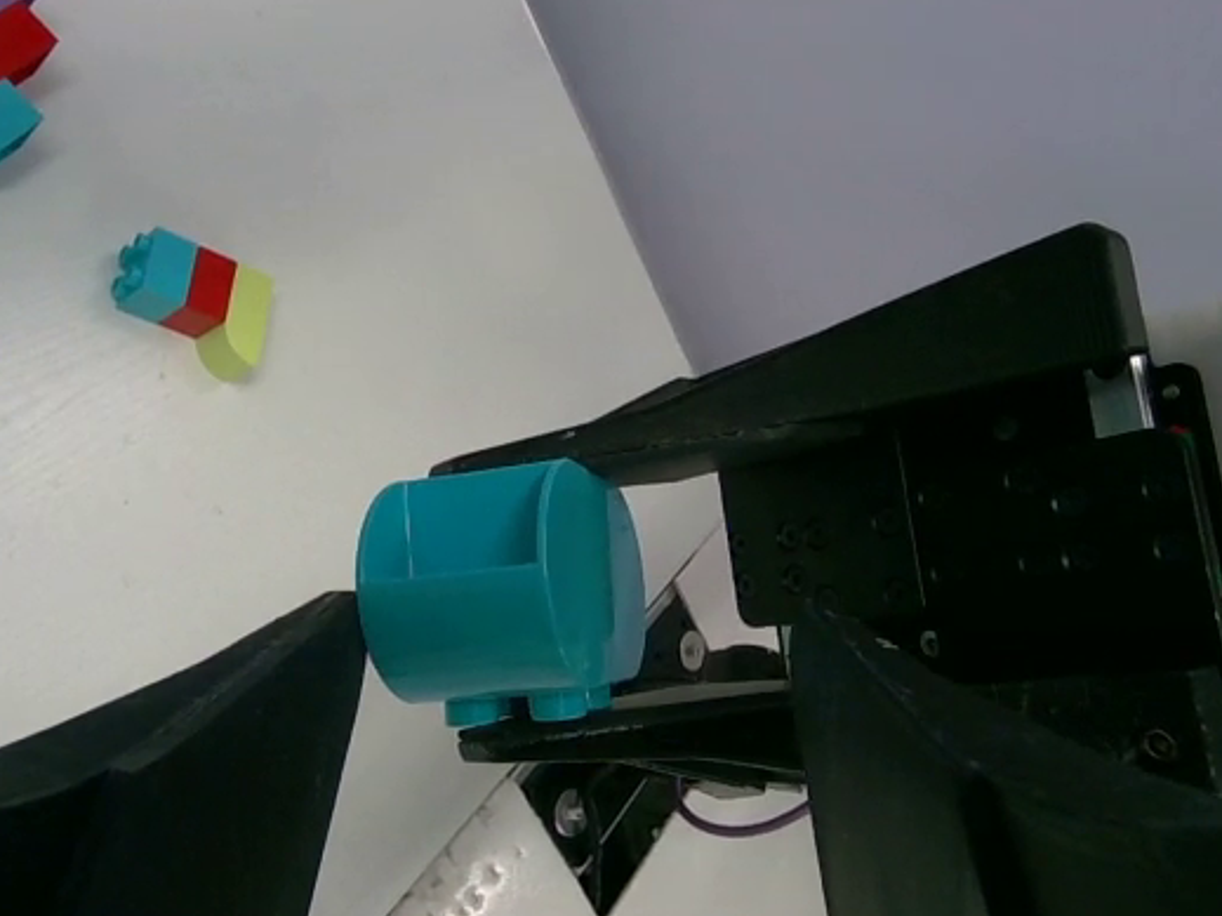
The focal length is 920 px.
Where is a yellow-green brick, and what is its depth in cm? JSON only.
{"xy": [229, 352], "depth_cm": 42.6}
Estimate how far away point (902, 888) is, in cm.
9.2
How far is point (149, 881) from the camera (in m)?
0.082
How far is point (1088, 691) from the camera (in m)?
0.146
